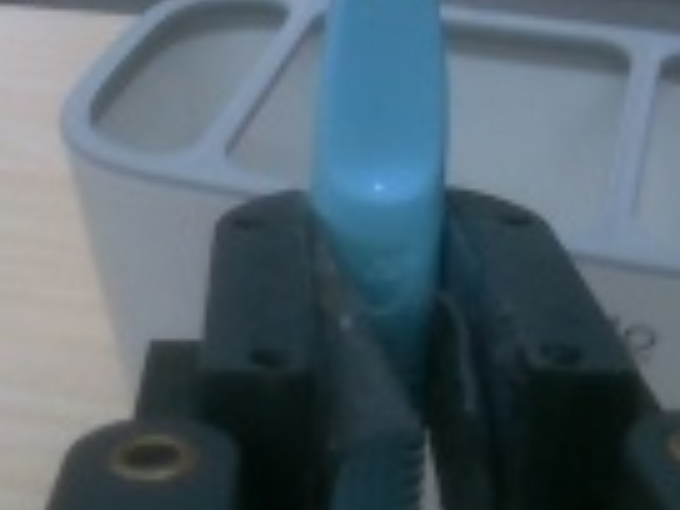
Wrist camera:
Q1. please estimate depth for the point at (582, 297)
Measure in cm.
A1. 8

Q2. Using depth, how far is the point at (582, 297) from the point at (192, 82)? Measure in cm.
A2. 19

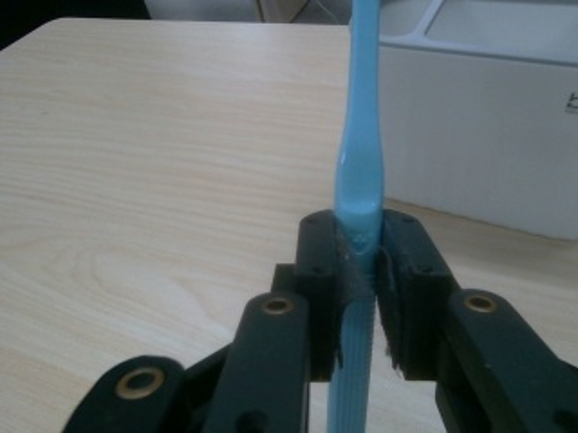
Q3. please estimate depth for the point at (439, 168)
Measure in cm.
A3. 21

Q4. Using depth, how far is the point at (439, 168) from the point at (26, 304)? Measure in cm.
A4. 27

